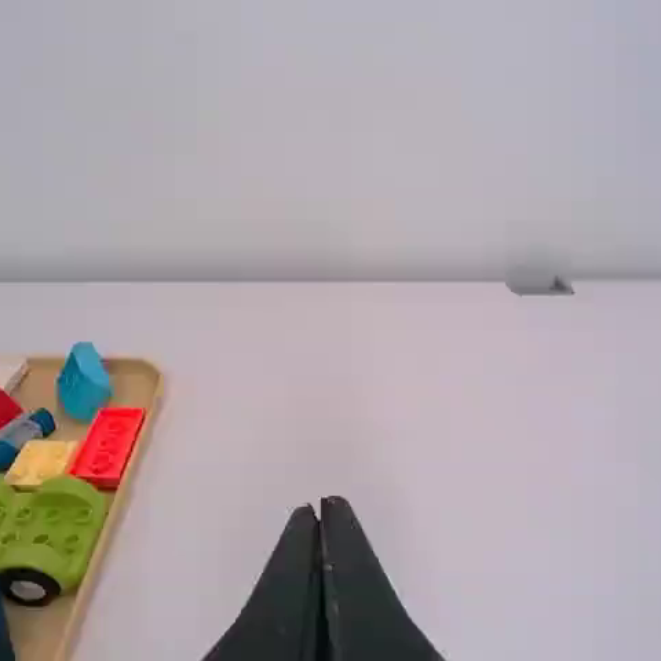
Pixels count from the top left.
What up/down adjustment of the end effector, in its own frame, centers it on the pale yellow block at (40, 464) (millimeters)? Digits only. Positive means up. -138
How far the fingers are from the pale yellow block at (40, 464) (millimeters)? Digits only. 284
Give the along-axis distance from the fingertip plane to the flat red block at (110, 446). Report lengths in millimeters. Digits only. 206
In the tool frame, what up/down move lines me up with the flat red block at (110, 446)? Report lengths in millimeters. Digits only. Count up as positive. -141
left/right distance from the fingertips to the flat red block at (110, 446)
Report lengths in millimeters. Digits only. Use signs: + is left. +133
